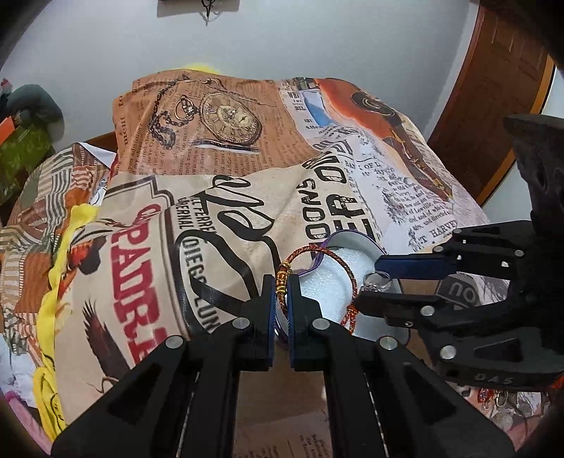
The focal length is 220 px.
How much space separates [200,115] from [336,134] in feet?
0.83

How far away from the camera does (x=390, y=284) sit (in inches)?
5.84

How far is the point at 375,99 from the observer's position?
54.7 cm

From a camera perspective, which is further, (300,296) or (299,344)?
(300,296)

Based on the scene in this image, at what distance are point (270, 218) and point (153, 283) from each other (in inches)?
4.85

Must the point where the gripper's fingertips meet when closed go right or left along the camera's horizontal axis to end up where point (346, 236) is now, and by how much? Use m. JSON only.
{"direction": "right", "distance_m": 0.049}

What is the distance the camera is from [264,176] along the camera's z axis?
0.966 ft

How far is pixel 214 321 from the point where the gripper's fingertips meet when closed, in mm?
55

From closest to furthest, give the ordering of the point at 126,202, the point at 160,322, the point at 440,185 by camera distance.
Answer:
the point at 160,322 → the point at 126,202 → the point at 440,185

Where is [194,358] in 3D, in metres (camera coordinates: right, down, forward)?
(-0.031, 0.046, 0.061)

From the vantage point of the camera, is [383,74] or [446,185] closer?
[446,185]

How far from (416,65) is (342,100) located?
1379 mm

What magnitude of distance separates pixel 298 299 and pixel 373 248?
0.09m

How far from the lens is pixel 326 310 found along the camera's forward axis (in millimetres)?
136

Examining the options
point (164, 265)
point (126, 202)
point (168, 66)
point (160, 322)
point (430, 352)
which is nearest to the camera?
point (430, 352)

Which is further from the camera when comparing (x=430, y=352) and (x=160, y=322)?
(x=160, y=322)

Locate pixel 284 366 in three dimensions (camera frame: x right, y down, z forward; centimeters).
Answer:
(0.2, 9.6, 12.7)

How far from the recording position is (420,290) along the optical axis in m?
0.17

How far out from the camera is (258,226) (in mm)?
199

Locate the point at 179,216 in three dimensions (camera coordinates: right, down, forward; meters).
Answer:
(-0.093, -0.009, 0.181)

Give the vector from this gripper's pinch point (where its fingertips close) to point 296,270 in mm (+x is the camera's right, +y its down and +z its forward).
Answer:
(10, -5, 16)

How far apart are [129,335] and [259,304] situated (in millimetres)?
100

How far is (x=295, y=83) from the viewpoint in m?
0.57

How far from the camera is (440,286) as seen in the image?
158mm

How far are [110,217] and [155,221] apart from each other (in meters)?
0.14

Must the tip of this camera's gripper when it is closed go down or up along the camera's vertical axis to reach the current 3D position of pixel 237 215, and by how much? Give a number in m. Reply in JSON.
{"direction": "up", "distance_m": 0.045}

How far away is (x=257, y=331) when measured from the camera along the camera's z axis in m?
0.08
